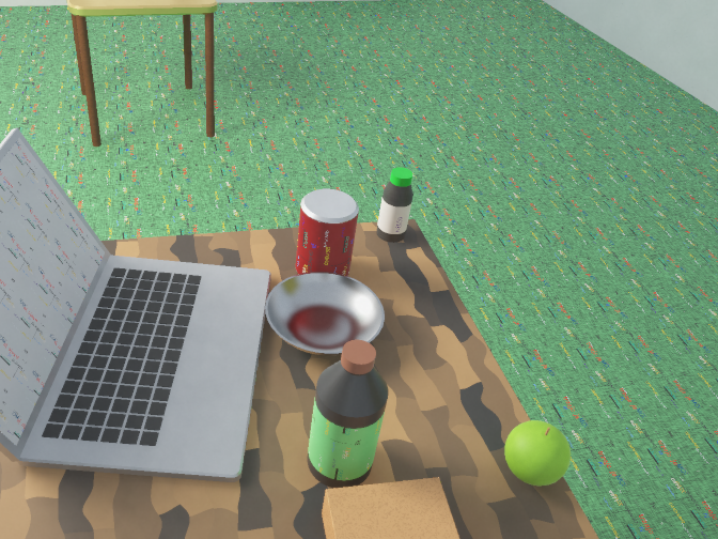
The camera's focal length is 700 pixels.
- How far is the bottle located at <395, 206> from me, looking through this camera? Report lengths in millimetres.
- 978 mm
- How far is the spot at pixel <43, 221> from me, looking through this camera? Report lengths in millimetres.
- 783 mm
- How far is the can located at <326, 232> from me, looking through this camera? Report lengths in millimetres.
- 862 mm
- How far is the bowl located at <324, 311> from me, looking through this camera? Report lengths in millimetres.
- 878 mm
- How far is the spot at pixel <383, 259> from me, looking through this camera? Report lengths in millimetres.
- 984 mm
